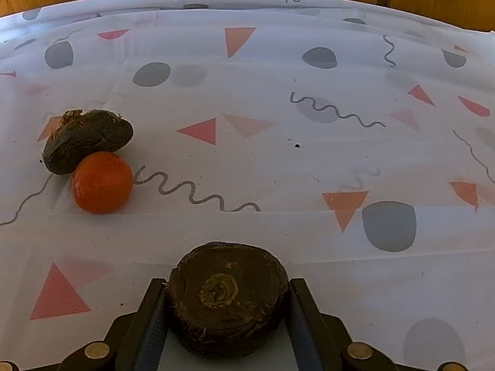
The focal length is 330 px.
- Measuring x from the photo's centre, increasing to the left, is the orange fruit at x=103, y=176's horizontal error positive or negative?
- Positive
- To separate the orange fruit at x=103, y=176 from the dark round fruit at x=226, y=293 by inserting the gripper between them, on which side of the dark round fruit at x=226, y=293 does it enter in the image, left or right?
- Left
